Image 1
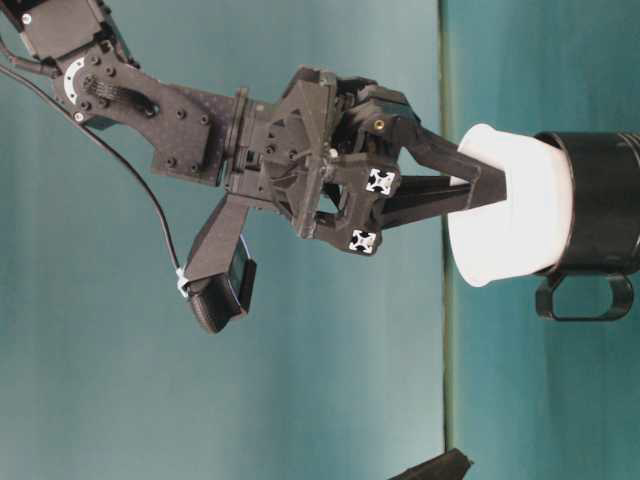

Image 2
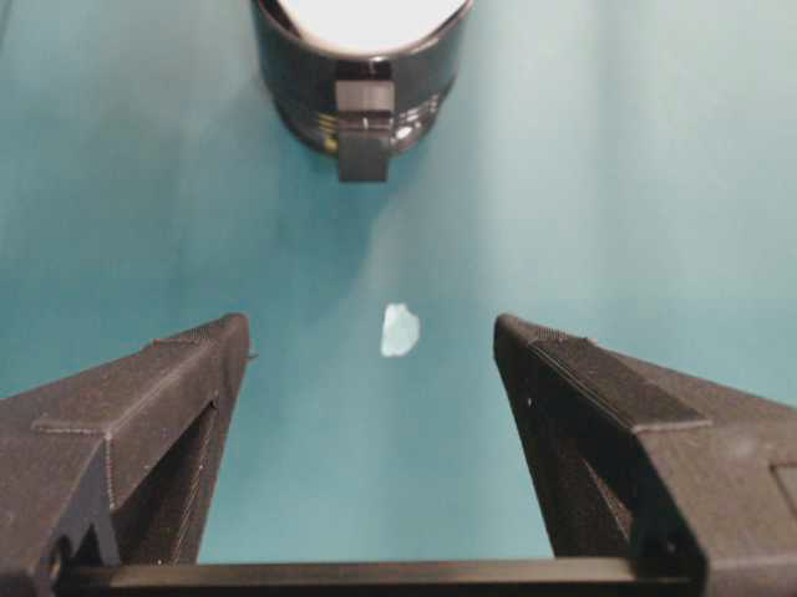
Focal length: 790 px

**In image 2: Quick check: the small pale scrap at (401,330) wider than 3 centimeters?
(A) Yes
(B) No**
(B) No

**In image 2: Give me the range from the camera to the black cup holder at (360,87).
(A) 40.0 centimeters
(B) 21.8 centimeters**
(B) 21.8 centimeters

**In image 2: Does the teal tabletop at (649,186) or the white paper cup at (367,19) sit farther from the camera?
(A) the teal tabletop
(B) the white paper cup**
(A) the teal tabletop

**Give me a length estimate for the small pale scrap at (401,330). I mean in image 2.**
1.9 centimeters.

